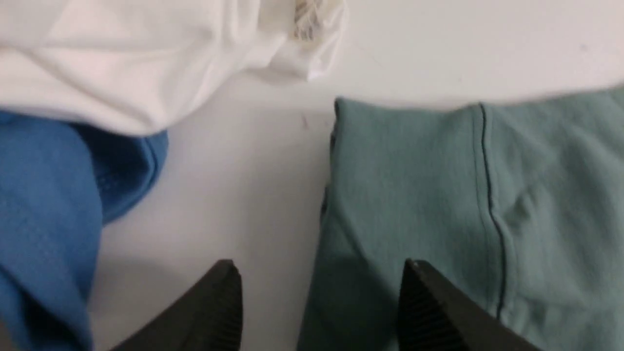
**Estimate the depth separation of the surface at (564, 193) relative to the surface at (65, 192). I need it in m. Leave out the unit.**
0.047

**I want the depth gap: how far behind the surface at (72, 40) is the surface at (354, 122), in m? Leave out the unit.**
0.049

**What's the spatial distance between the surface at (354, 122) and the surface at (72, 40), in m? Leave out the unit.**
0.086

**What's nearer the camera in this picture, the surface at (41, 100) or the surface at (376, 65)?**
surface at (41, 100)

